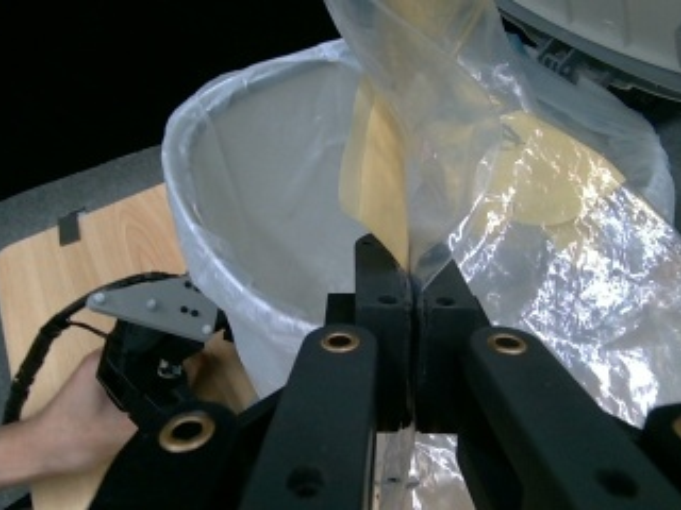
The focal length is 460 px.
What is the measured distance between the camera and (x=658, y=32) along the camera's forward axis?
173mm

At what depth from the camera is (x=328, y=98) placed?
283mm

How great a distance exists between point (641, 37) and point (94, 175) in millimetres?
1662

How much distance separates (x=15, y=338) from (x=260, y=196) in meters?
0.309

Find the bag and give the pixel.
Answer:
[537, 213]

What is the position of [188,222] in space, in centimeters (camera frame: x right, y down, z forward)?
(-5.7, -1.2, 17.7)

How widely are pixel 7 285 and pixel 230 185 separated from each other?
0.352 m

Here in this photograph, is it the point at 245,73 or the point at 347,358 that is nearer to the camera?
the point at 347,358

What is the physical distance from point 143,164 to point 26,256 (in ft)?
3.772

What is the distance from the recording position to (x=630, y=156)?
19.5 centimetres

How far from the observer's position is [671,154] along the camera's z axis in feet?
4.855

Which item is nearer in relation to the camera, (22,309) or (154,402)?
(154,402)

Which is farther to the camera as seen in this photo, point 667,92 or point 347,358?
point 667,92

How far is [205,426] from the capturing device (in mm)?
60

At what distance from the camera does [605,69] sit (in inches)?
8.74

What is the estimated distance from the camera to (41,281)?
0.482m

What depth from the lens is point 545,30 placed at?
228 mm

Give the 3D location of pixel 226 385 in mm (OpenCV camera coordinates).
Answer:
(-95, 110, 393)
